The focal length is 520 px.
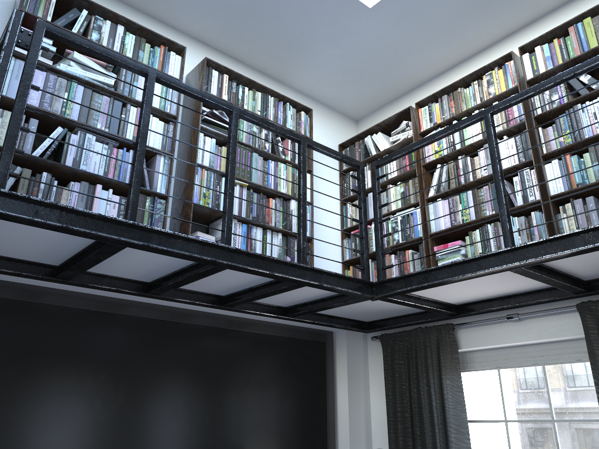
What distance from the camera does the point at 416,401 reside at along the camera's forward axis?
12.2 feet

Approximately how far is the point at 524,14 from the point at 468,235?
5.58 ft

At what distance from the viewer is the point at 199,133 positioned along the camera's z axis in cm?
348

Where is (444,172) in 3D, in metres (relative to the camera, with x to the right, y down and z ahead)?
(1.08, -0.24, 3.87)

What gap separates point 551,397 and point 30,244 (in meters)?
3.16

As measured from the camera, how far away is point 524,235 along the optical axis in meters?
3.26

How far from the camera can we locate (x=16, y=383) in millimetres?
2719

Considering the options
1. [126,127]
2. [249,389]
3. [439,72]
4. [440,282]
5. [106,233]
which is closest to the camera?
[106,233]

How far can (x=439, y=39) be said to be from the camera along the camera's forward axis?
4112 millimetres

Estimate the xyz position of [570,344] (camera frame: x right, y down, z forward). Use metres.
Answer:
(1.70, 0.89, 3.26)

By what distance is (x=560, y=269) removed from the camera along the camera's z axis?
2868 mm

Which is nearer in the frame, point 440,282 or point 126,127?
point 440,282

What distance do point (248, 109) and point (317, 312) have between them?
5.36ft

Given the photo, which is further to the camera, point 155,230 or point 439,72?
point 439,72

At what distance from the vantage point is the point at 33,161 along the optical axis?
109 inches

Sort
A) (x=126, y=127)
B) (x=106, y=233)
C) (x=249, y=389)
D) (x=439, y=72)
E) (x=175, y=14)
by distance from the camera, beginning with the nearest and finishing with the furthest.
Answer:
(x=106, y=233) < (x=126, y=127) < (x=249, y=389) < (x=175, y=14) < (x=439, y=72)

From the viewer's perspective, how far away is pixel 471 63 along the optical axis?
169 inches

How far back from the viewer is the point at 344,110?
5045 mm

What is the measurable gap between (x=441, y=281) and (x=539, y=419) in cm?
130

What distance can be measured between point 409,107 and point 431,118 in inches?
10.3

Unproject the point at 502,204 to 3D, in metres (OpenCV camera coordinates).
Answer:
(1.05, 0.01, 2.69)

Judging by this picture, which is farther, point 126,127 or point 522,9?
point 522,9

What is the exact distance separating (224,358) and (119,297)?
85 cm
